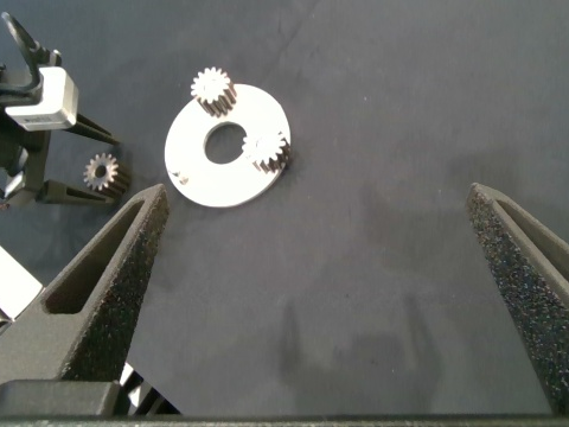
camera depth of pixel x=217, y=110 (m)	0.40
the disc located at x=199, y=176 camera distance (m)	0.40
pixel x=277, y=276 compared to pixel x=231, y=49, nearer	pixel x=277, y=276
measured depth of pixel x=415, y=326 (m)	0.33
depth reading for pixel x=305, y=227 (m)	0.37
distance from camera to pixel x=552, y=103 (m)	0.35
pixel x=149, y=292 distance to camera (m)	0.39
pixel x=277, y=276 → the disc located at x=199, y=176 length (m)	0.13
